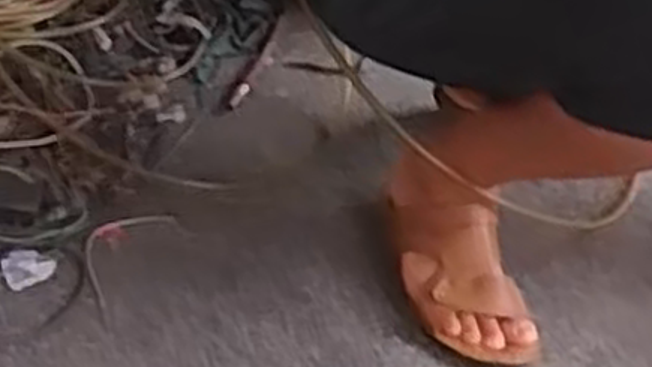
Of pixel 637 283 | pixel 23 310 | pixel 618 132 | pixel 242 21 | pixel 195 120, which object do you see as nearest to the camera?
pixel 618 132

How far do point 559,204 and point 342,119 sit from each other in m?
0.298

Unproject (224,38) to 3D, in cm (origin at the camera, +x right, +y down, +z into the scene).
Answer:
(-13.8, -19.6, 152.5)

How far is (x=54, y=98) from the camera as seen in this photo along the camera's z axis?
4.263 feet

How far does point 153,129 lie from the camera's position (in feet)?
4.342

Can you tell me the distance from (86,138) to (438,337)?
45.4 centimetres

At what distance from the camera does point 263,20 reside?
5.231ft

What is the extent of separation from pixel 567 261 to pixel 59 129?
1.868 feet

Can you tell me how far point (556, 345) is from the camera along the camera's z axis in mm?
1134

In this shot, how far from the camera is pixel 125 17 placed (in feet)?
4.709

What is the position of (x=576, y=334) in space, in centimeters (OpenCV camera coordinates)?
(25.0, 15.2, 115.5)

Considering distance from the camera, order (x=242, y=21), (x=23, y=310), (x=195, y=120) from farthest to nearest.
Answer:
(x=242, y=21) → (x=195, y=120) → (x=23, y=310)

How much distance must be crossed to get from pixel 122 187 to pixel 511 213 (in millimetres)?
415

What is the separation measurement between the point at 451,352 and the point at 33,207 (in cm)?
45.6

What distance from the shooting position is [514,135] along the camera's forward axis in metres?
1.014

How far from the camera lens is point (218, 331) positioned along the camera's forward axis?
1.109 meters

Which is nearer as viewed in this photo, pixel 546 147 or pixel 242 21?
pixel 546 147

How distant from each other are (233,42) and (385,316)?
1.726 feet

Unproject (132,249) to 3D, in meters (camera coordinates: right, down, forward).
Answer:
(-0.201, 0.068, 1.175)

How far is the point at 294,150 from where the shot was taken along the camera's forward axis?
1.346 m

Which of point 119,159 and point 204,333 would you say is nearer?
point 204,333

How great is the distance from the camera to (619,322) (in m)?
1.172

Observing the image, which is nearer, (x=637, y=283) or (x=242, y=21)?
(x=637, y=283)
